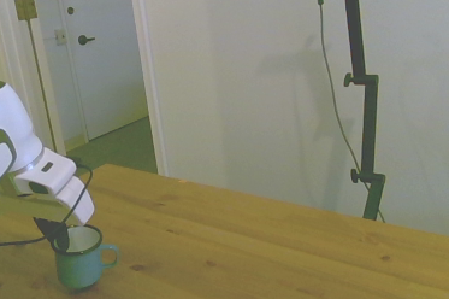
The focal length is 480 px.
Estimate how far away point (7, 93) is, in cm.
69.0
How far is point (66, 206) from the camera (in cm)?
74.4
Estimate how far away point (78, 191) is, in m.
0.75
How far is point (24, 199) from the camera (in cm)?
79.4
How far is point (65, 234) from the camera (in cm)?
85.1
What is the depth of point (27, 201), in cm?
79.5
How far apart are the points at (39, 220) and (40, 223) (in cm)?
1.0
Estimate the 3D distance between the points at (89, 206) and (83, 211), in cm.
1.5
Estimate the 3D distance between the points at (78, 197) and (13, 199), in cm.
13.7
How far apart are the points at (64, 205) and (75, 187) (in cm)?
3.4
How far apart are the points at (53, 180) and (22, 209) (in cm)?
13.8
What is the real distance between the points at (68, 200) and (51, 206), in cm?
5.6
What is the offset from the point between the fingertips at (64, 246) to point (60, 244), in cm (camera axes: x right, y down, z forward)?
-0.1, -1.1, -2.4
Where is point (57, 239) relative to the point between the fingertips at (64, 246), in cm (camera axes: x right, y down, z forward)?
-0.6, -2.1, -2.9
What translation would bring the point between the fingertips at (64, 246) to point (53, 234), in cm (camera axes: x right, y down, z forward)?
-1.1, -3.1, -3.4
